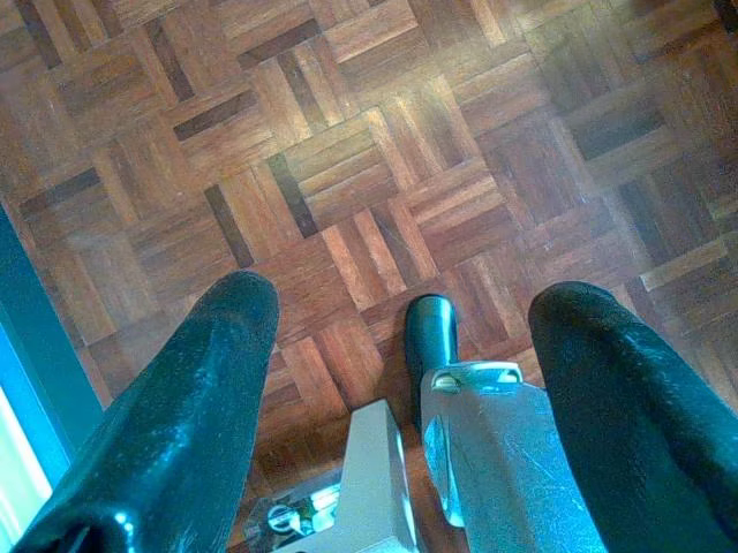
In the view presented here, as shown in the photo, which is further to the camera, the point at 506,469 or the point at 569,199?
the point at 569,199

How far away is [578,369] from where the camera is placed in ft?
0.274

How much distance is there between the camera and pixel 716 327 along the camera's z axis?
0.667 metres

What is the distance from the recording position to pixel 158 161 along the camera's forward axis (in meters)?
0.683

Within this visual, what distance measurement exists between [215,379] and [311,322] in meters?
0.620

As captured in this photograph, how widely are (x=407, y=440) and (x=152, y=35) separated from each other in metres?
0.708

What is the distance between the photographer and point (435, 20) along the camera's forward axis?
0.664m

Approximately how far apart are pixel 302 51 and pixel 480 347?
0.502 m

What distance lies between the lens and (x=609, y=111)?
66.0cm

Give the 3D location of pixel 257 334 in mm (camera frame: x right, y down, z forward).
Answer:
(-21, 11, 85)

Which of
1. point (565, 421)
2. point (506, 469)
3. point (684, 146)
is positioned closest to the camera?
point (565, 421)

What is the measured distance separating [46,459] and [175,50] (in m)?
0.609

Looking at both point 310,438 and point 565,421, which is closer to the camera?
point 565,421

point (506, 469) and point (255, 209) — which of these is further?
point (255, 209)

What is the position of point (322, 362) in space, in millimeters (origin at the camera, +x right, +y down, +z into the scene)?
(-72, 127, 681)

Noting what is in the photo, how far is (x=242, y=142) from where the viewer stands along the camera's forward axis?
26.65 inches

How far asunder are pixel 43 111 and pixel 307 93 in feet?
1.314

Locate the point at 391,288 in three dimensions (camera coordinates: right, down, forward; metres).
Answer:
(0.029, 0.018, 0.672)

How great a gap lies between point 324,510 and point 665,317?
21.65 inches

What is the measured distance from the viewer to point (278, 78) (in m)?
0.672

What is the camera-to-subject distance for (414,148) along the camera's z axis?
667 mm

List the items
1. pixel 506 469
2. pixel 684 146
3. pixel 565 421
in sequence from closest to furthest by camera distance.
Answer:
pixel 565 421
pixel 506 469
pixel 684 146

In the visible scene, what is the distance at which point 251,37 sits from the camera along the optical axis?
0.672m
